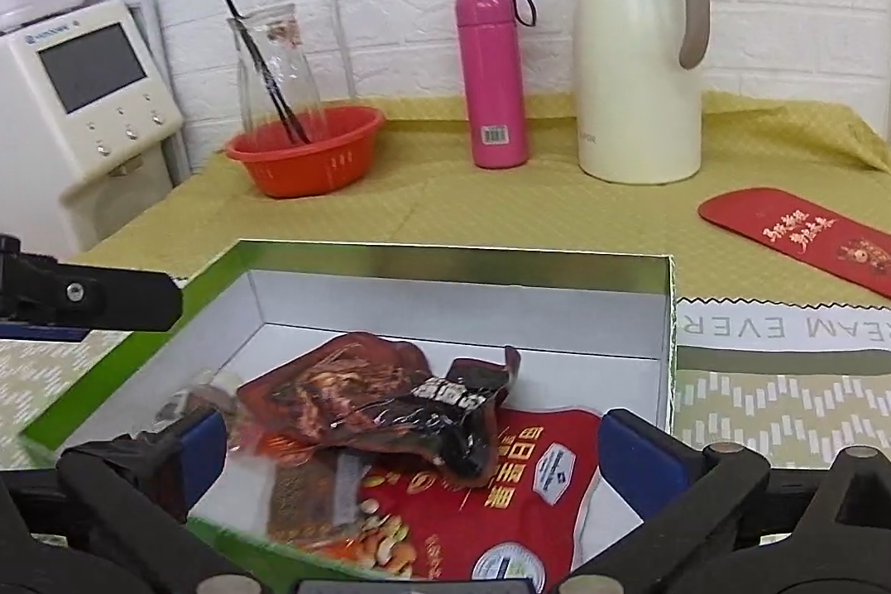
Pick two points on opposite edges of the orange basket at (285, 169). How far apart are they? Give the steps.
Physical size: about 14.4 cm
Edges: (249, 172), (374, 136)
Size in pixels = sqrt((374 - 249)^2 + (172 - 136)^2) = 130 px
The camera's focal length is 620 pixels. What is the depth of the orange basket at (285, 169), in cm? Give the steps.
Distance = focal length * physical size / size in pixels = 620 * 14.4 / 130 = 68.7 cm
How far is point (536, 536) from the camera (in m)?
0.229
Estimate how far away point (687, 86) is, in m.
0.531
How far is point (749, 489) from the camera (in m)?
0.075
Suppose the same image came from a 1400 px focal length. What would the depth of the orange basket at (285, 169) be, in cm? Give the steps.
Distance = focal length * physical size / size in pixels = 1400 * 14.4 / 130 = 155.1 cm
